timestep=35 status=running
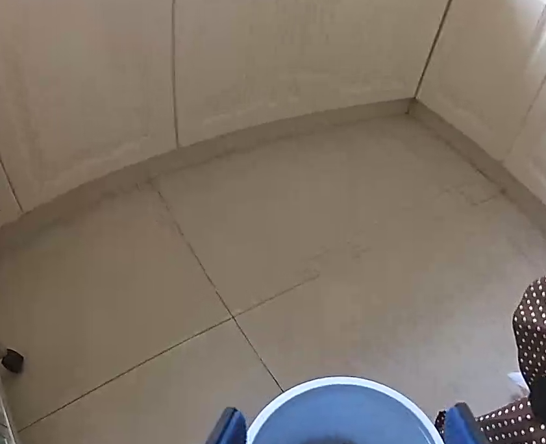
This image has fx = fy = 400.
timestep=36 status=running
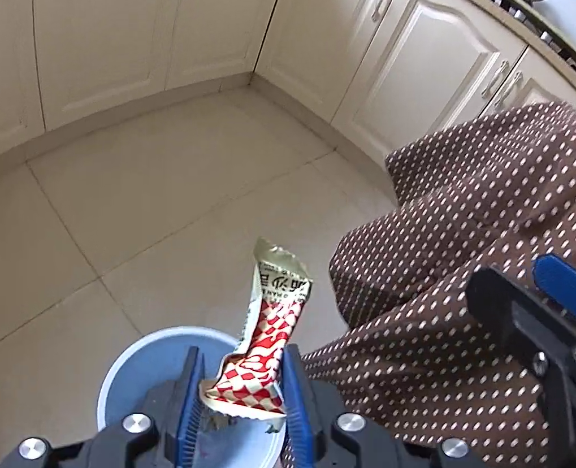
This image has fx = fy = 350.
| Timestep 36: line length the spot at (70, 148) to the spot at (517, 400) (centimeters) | 112.0 |
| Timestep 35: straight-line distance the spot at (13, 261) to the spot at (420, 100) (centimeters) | 135.6 |
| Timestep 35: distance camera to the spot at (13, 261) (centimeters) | 82.9 |
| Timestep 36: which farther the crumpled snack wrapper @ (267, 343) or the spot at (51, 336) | spot at (51, 336) |
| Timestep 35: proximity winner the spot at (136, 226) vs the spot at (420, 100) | spot at (136, 226) |
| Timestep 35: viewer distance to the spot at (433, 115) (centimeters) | 130.9 |
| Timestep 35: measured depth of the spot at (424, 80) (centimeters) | 128.8 |
